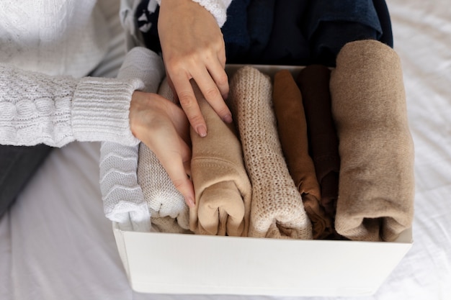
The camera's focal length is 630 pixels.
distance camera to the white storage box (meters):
0.81
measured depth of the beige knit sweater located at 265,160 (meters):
0.79
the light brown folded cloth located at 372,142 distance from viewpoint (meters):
0.76
